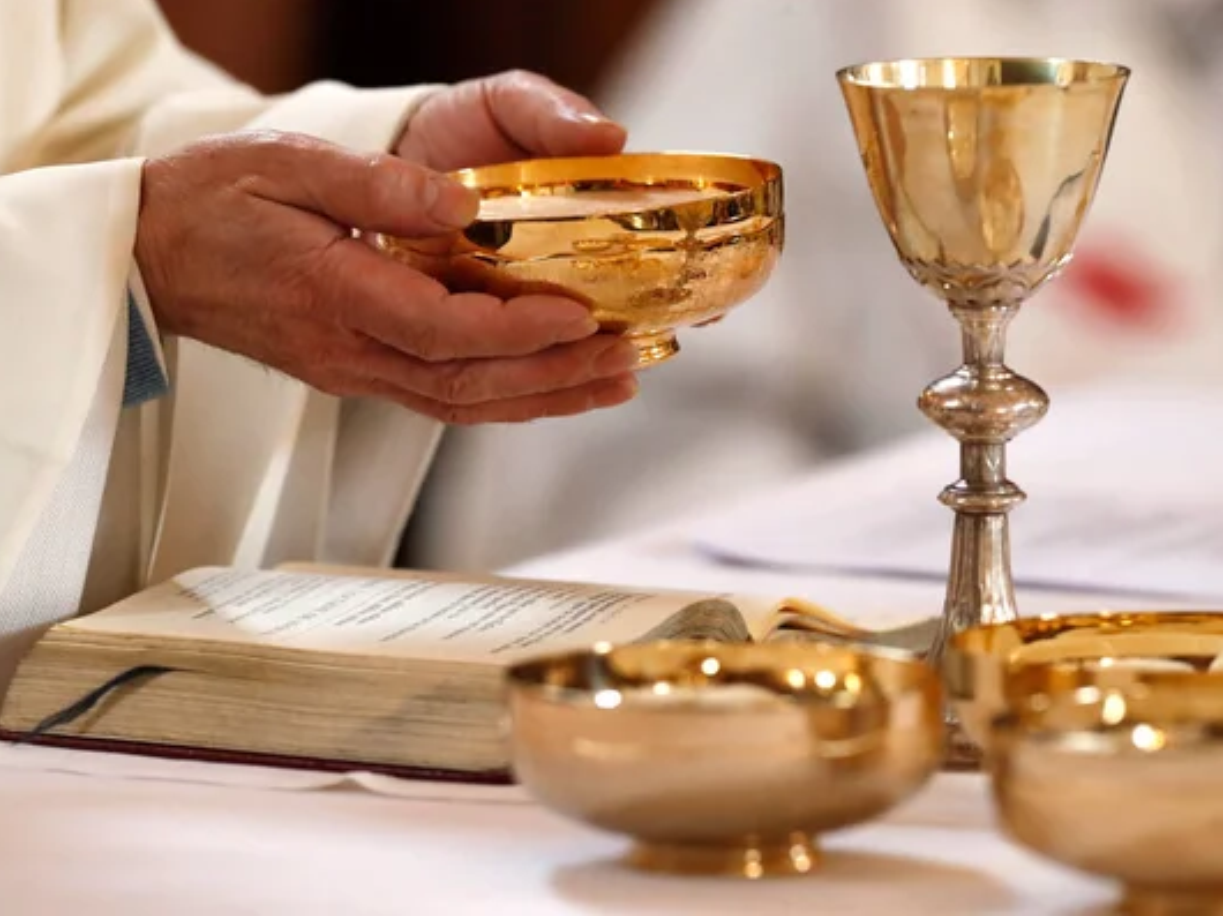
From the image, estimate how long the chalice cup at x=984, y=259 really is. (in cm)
23.6cm

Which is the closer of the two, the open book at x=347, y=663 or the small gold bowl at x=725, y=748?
the small gold bowl

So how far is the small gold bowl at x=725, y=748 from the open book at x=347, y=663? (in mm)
248mm

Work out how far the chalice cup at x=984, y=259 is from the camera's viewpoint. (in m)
1.255m

